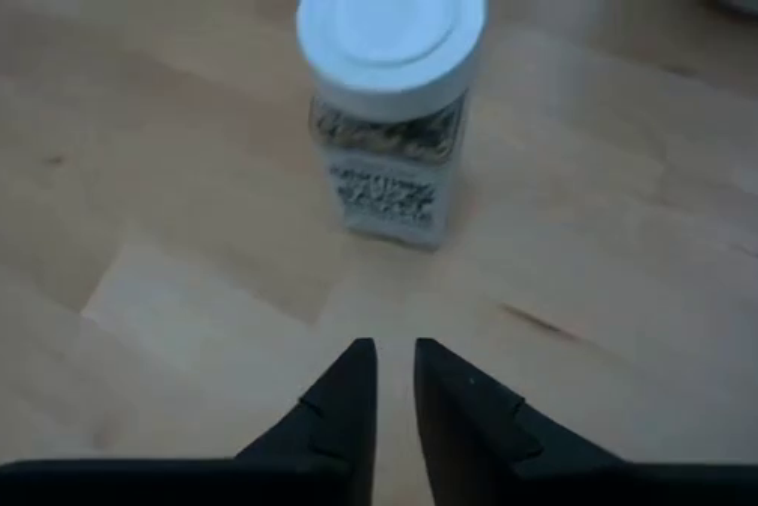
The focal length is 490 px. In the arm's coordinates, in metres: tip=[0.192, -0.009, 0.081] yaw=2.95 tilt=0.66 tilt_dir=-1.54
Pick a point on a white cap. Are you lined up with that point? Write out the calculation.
White cap: pixel (390, 50)
Spot straight below the gripper: (412, 382)
Error right in the picture: about 0.001 m
Error up in the picture: about 0.075 m
Picture right, in the arm's axes = (cos(yaw), sin(yaw)) = (cos(2.95), sin(2.95)) = (-0.982, 0.190)
Picture up, in the arm's axes = (-sin(yaw), cos(yaw)) = (-0.190, -0.982)
Move = error right * picture right + error up * picture up = 0.001 * (-0.982, 0.190) + 0.075 * (-0.190, -0.982) = (-0.015, -0.073) m
Target = tip + move = (0.192, -0.009) + (-0.015, -0.073) = (0.177, -0.082) m
Length of the move = sqrt((-0.015)^2 + (-0.073)^2) = 0.075 m
Lined up (within 0.02 m)? 0.075 >= 0.02, so no
